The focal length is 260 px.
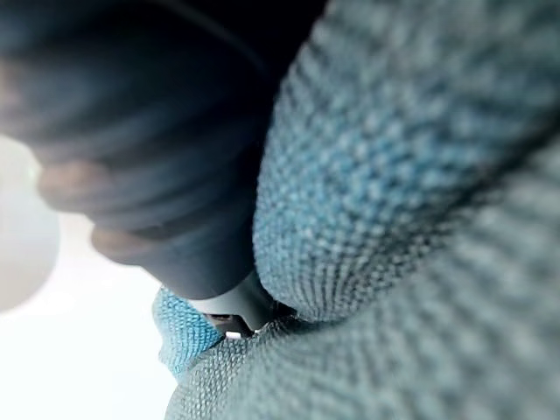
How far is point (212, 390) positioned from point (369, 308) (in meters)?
0.062

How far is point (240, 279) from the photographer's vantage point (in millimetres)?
76

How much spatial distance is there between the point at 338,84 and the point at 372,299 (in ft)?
0.154

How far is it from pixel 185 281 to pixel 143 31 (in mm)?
55

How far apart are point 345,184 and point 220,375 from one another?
0.078m

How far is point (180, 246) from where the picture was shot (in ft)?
0.200

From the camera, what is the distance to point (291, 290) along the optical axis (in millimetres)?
66

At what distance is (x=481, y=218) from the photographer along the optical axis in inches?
1.49

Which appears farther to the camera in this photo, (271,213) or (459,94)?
(271,213)

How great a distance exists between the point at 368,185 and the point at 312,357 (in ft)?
0.155

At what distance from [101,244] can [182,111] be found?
0.037m

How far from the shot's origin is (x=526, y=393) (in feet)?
0.102

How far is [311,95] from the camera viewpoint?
4.3 cm

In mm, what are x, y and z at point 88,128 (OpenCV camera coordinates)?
(-30, -15, 42)

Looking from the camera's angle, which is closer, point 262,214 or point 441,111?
point 441,111

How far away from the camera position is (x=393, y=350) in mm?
50

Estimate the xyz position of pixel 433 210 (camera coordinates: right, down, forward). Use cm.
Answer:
(2.5, -0.2, 4.2)

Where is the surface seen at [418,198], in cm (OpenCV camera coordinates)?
(2.2, -0.3, 4.0)

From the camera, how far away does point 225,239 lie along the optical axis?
6.4cm

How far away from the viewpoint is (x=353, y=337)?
6.1 centimetres
